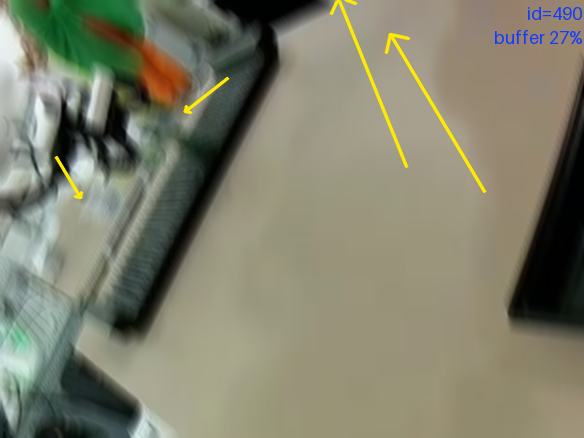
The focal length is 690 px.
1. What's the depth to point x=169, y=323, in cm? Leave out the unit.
83.4
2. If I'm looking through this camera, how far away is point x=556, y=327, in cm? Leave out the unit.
33.1
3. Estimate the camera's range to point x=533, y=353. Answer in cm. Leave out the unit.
36.7
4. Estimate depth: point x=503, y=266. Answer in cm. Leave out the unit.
42.3
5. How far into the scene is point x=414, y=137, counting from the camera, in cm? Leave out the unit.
59.0
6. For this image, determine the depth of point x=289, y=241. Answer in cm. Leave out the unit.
67.9
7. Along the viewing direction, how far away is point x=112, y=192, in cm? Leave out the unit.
207.3
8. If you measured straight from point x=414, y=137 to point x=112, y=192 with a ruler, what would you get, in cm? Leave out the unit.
162.3
